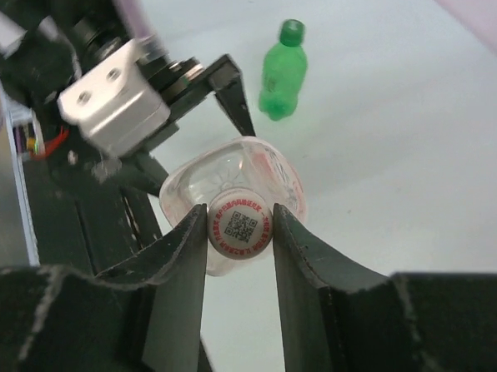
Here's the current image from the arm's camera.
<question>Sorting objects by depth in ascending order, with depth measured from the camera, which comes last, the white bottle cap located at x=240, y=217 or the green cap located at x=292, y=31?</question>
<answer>the green cap</answer>
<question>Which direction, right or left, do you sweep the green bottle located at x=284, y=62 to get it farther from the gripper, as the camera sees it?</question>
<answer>right</answer>
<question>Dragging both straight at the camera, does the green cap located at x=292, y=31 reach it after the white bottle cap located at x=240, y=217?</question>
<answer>yes</answer>
